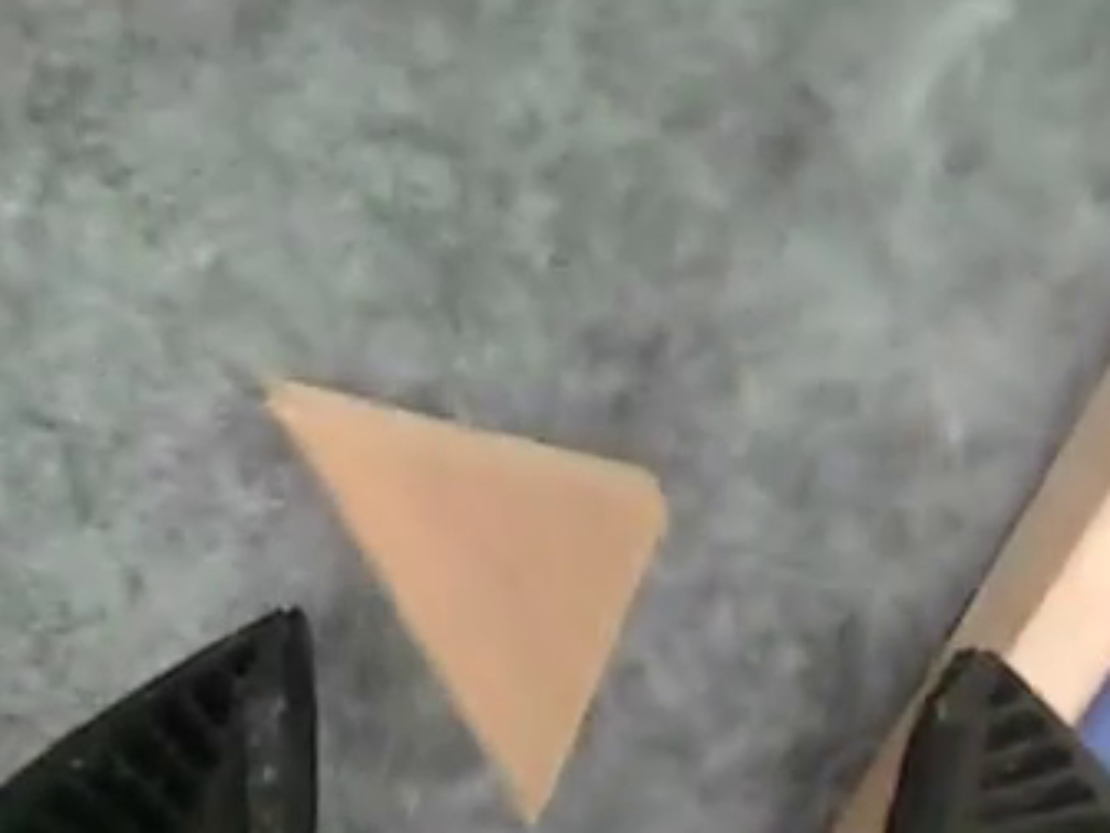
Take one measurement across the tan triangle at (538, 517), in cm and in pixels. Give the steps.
Real size ~ 2.6 cm
Edge pixels: (397, 606), (626, 462)
Apparent size = sqrt((626 - 397)**2 + (606 - 462)**2) = 271 px
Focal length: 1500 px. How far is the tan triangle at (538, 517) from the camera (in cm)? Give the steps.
Distance = focal length * real size / apparent size = 1500 * 2.6 / 271 = 14.4 cm
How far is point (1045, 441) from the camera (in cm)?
14.7
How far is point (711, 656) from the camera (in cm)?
15.2
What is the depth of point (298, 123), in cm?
12.6
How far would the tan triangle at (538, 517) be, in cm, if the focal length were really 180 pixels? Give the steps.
Distance = focal length * real size / apparent size = 180 * 2.6 / 271 = 1.7 cm
